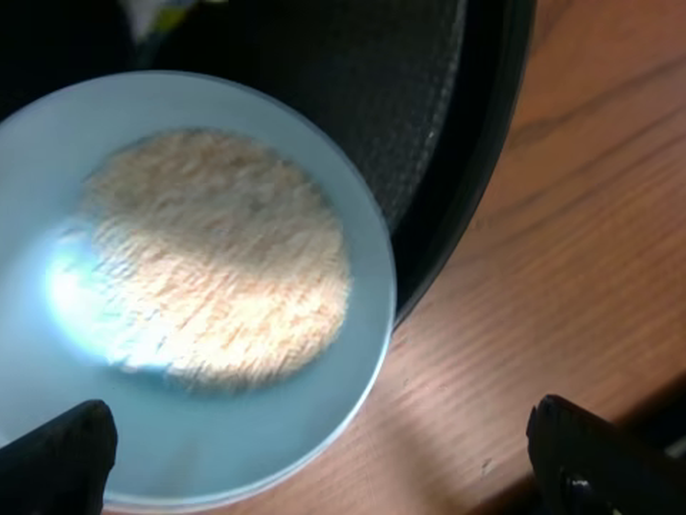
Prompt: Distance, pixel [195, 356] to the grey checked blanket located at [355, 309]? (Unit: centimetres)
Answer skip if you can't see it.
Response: skip

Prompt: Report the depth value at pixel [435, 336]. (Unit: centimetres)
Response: 19.5 centimetres

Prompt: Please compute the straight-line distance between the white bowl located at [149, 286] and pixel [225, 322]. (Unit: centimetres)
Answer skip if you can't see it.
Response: 2.8 centimetres

